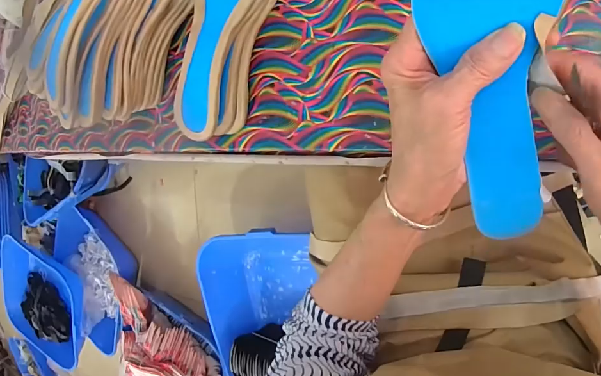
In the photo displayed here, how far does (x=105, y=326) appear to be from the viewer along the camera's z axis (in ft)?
5.05

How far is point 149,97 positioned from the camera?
432 mm

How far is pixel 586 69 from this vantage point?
17.1cm

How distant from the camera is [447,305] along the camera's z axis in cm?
38.8

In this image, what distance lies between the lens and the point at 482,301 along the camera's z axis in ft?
1.22

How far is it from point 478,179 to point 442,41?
0.309 feet

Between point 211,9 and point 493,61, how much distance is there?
280 millimetres

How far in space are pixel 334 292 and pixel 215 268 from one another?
35.13 inches

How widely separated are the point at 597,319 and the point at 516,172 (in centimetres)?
30.6

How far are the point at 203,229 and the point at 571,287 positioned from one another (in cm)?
115.5

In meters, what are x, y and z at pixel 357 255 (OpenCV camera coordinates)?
(0.043, 0.051, 0.297)

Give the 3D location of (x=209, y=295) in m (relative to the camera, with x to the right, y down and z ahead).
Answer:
(-0.285, 0.319, 1.142)

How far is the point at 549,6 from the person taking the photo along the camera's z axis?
0.531 feet

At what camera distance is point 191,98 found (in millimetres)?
374

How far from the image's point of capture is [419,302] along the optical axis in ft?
1.34

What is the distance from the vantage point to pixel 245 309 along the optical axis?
3.989 ft

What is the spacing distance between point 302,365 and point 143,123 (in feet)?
1.11

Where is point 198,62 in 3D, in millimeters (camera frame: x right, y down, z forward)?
(-105, -121, 367)
